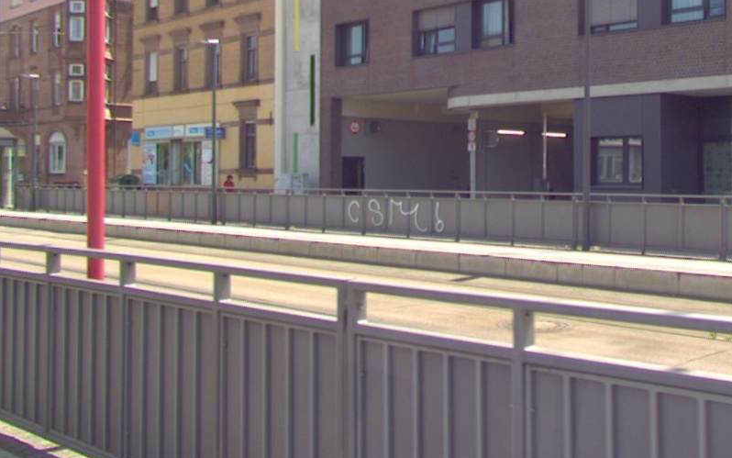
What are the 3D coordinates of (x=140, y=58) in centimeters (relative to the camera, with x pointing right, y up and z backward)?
(-1164, 873, -4914)

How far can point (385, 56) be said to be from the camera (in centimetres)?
3368

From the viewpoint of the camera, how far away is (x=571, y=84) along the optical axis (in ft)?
88.8

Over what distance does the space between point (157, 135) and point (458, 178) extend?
16099mm

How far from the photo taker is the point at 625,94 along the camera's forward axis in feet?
83.5

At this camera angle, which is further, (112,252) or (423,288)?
(112,252)

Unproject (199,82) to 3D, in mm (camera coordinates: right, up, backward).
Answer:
(-7836, 6826, -44580)

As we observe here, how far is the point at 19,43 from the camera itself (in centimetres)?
6165

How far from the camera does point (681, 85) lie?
2412 cm

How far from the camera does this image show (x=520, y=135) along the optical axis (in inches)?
1382

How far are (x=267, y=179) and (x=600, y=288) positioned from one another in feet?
95.4

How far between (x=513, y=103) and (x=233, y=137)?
669 inches

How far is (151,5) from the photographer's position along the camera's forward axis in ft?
159

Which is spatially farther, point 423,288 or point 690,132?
point 690,132

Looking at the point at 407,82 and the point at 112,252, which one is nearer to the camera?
the point at 112,252

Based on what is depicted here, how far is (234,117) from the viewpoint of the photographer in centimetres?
4217

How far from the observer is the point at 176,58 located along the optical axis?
152ft

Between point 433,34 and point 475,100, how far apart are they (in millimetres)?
3441

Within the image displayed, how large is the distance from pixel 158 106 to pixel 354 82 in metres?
16.0

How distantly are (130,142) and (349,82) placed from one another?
973 inches

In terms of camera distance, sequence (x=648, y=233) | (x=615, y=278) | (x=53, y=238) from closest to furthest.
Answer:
(x=615, y=278) < (x=648, y=233) < (x=53, y=238)

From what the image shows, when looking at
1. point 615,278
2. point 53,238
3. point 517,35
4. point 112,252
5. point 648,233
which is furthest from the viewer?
point 517,35

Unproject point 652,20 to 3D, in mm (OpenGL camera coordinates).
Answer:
(8122, 5702, -24805)
